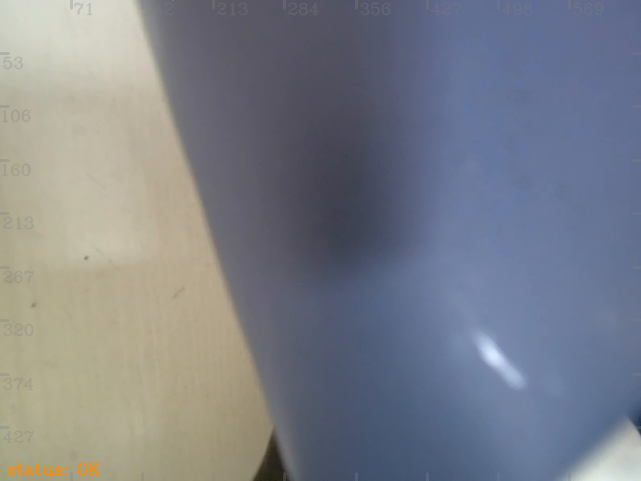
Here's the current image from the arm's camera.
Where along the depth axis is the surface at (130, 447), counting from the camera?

approx. 8.1 cm

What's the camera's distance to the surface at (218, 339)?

approx. 9.0 cm

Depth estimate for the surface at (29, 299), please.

approx. 7.3 cm

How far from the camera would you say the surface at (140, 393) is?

approx. 8.2 cm

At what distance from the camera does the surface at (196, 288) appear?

approx. 8.7 cm

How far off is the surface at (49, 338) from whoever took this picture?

approx. 7.4 cm

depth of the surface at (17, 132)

approx. 7.2 cm

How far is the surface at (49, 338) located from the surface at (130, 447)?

approx. 4.0 cm

